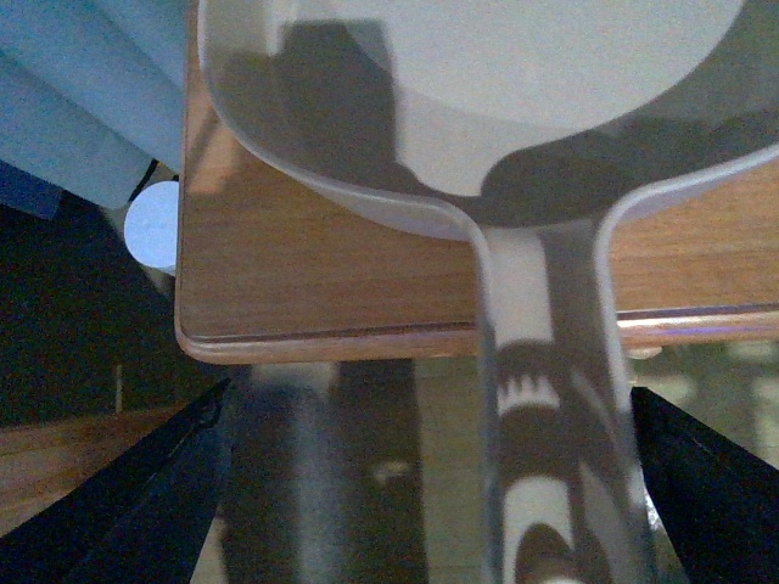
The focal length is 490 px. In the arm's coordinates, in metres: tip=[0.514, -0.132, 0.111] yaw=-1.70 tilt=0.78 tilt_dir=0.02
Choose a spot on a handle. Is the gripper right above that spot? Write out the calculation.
Handle: pixel (555, 403)
Where the gripper would land: (450, 417)
Gap right in the picture: about 0.024 m
Gap up in the picture: about -0.001 m
Picture right, in the arm's axes = (cos(yaw), sin(yaw)) = (cos(-1.70), sin(-1.70)) = (-0.129, -0.992)
Picture up, in the arm's axes = (-sin(yaw), cos(yaw)) = (0.992, -0.129)
Move = gap right * picture right + gap up * picture up = 0.024 * (-0.129, -0.992) + (-0.001) * (0.992, -0.129) = (-0.004, -0.024) m
New position = tip + move = (0.514, -0.132) + (-0.004, -0.024) = (0.510, -0.156) m
Distance to move = sqrt((-0.004)^2 + (-0.024)^2) = 0.024 m
Lined up (within 0.02 m)? 0.024 >= 0.02, so no
